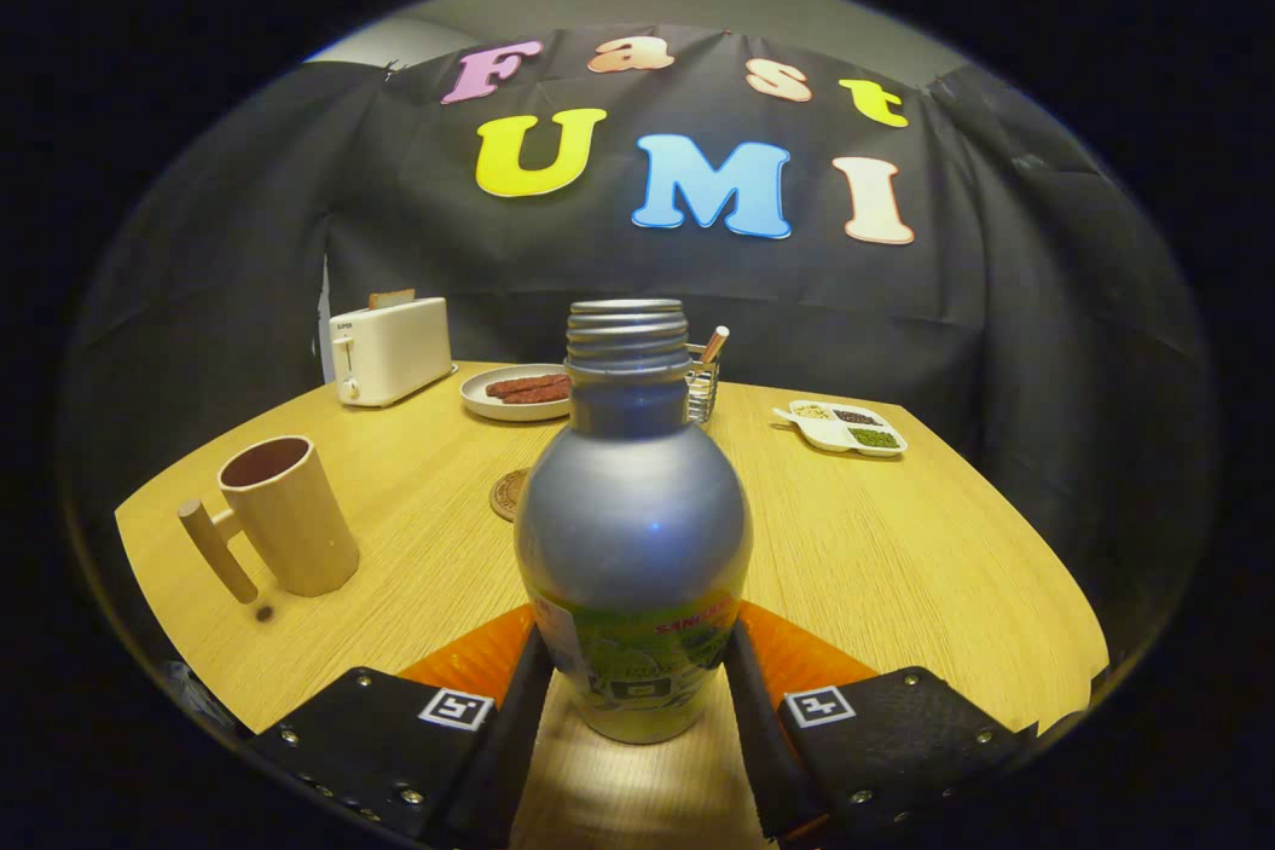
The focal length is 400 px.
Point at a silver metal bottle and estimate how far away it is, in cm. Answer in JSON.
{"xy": [633, 528], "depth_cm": 7.7}
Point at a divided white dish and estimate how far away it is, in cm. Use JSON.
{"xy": [845, 428], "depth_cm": 44.2}
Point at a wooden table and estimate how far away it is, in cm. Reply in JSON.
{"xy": [886, 566], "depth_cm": 23.6}
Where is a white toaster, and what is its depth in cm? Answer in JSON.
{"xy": [393, 350], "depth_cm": 48.8}
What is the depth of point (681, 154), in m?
0.575
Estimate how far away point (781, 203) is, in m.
0.583
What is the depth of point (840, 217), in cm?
56.3
